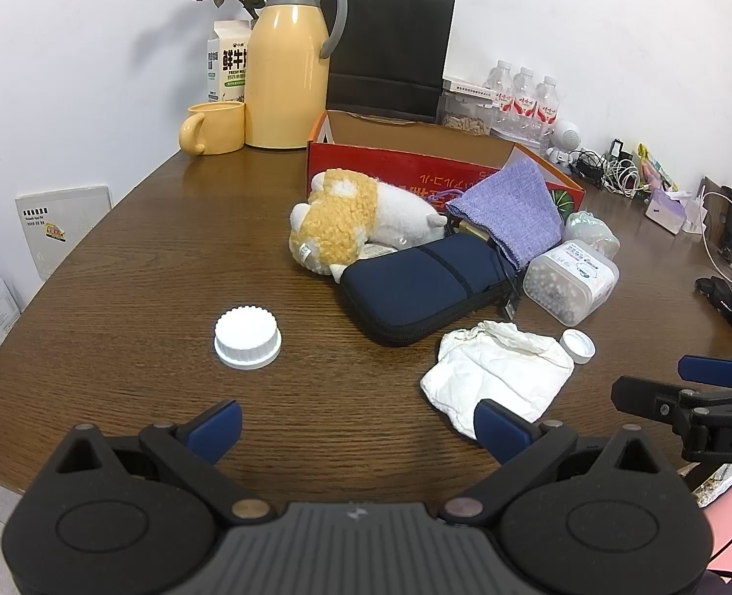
Question: Okay, the plush toy near (x=341, y=221) versus the crumpled white tissue near (x=498, y=372): which one's closer to the camera?
Answer: The crumpled white tissue

Question: Looking at this photo, what's the depth of the yellow thermos near (x=288, y=74), in centimetres? Round it.
Answer: Approx. 48 cm

Question: Tell me the distance from the viewpoint to the red cardboard box near (x=361, y=160). Answer in centimetres. Round it.
Answer: Approx. 35 cm

Question: Which one is farther, camera-wise: the dark blue pouch near (x=419, y=284) or the purple cloth near (x=507, y=206)?
Answer: The purple cloth

Question: Say how much deeper the spot at (x=577, y=119) sits than the spot at (x=294, y=374). Answer in centimetres. Round it.
Answer: Approx. 56 cm

